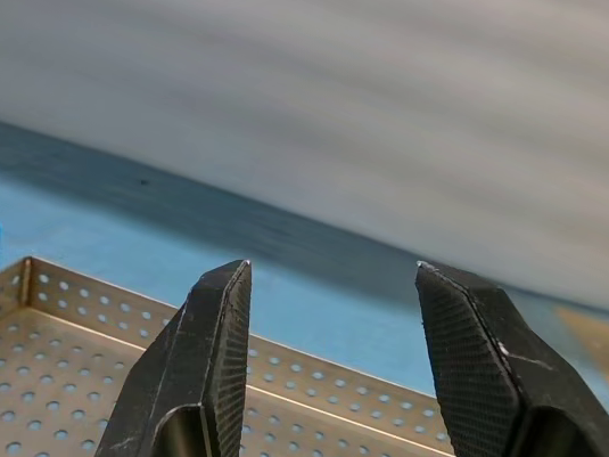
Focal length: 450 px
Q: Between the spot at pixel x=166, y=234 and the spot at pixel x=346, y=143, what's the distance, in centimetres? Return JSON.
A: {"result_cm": 24.9}
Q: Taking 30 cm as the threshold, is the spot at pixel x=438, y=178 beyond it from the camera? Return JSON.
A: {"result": true}
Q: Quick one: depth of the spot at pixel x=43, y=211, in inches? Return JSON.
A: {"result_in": 17.0}
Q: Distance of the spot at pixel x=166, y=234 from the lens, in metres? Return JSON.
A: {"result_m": 0.465}
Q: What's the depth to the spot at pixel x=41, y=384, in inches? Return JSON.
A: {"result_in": 10.0}
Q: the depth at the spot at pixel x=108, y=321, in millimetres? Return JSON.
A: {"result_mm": 304}
